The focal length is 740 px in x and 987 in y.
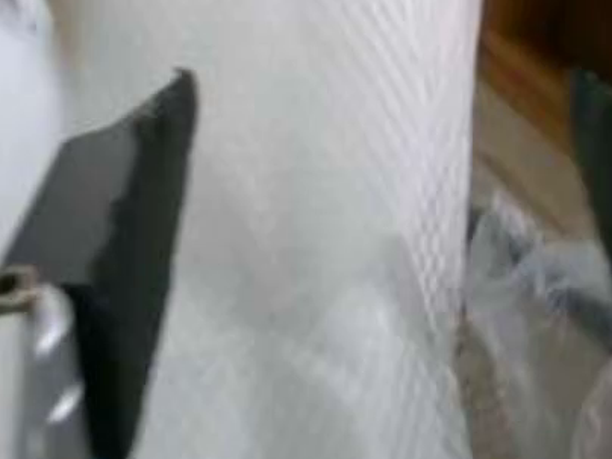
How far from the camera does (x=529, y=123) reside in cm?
144.0

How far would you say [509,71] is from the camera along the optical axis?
4.864 ft

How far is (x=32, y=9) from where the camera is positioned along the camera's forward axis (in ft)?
0.526

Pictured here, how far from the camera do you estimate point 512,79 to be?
4.849 ft
